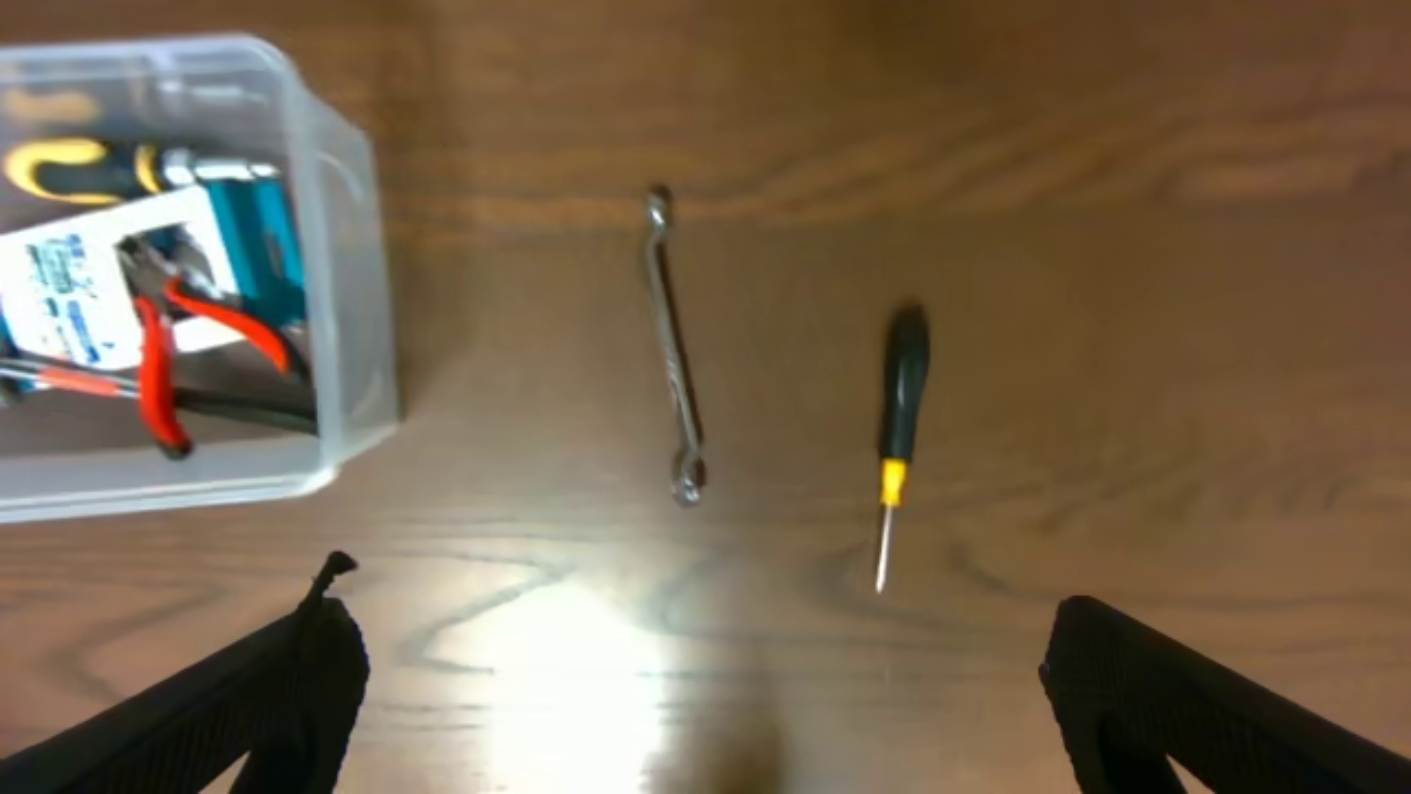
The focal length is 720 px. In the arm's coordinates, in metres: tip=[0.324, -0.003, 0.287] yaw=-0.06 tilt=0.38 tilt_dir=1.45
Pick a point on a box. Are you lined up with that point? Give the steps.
Box: pixel (208, 91)
Spot straight below the gripper: (688, 433)
Gap right in the picture ≈ -0.207 m
Gap up in the picture ≈ 0.153 m
Picture right, in the arm's axes = (cos(yaw), sin(yaw)) = (cos(-0.06), sin(-0.06)) = (0.998, -0.060)
Picture up, in the arm's axes = (-sin(yaw), cos(yaw)) = (0.060, 0.998)
Move = gap right × picture right + gap up × picture up = -0.207 × (0.998, -0.060) + 0.153 × (0.060, 0.998) = (-0.197, 0.165) m
Goal = tip + move = (0.324, -0.003) + (-0.197, 0.165) = (0.127, 0.162) m
Length of the move = √((-0.197)² + 0.165²) = 0.257 m
Lined up (within 0.02 m)? 0.257 ≥ 0.02, so no
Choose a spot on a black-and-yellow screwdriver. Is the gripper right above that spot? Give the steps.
Black-and-yellow screwdriver: pixel (909, 338)
Spot straight below the gripper: (688, 433)
Gap right in the picture ≈ 0.115 m
Gap up in the picture ≈ 0.053 m
Picture right, in the arm's axes = (cos(yaw), sin(yaw)) = (cos(-0.06), sin(-0.06)) = (0.998, -0.060)
Picture up, in the arm's axes = (-sin(yaw), cos(yaw)) = (0.060, 0.998)
Move = gap right × picture right + gap up × picture up = 0.115 × (0.998, -0.060) + 0.053 × (0.060, 0.998) = (0.118, 0.046) m
Goal = tip + move = (0.324, -0.003) + (0.118, 0.046) = (0.442, 0.043) m
Length of the move = √(0.118² + 0.046²) = 0.127 m
Lined up (within 0.02 m)? 0.127 ≥ 0.02, so no
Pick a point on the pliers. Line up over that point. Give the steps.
Pliers: pixel (168, 296)
Spot straight below the gripper: (688, 433)
Gap right in the picture ≈ -0.254 m
Gap up in the picture ≈ 0.069 m
Picture right, in the arm's axes = (cos(yaw), sin(yaw)) = (cos(-0.06), sin(-0.06)) = (0.998, -0.060)
Picture up, in the arm's axes = (-sin(yaw), cos(yaw)) = (0.060, 0.998)
Move = gap right × picture right + gap up × picture up = -0.254 × (0.998, -0.060) + 0.069 × (0.060, 0.998) = (-0.249, 0.084) m
Goal = tip + move = (0.324, -0.003) + (-0.249, 0.084) = (0.075, 0.081) m
Length of the move = √((-0.249)² + 0.084²) = 0.263 m
Already lined up (within 0.02 m)? 0.263 ≥ 0.02, so no
